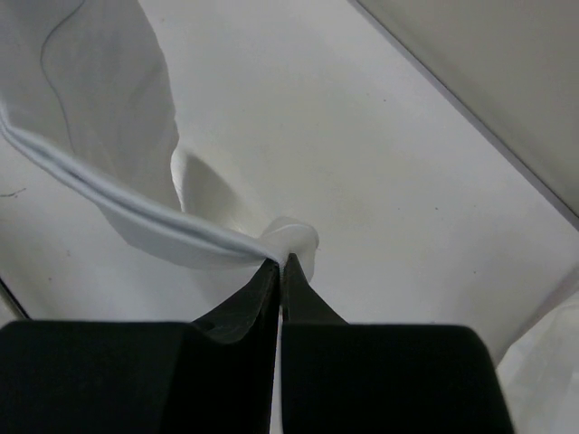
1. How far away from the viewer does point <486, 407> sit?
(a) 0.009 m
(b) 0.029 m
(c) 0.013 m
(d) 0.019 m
(b)
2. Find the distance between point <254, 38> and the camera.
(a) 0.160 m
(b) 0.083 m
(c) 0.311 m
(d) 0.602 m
(d)
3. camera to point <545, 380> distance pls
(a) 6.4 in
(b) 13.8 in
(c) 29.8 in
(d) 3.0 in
(b)
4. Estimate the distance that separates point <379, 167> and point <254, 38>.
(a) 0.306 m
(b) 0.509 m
(a)
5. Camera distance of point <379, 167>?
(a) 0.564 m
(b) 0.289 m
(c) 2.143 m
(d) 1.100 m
(a)
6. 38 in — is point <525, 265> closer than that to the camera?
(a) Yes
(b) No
(a)
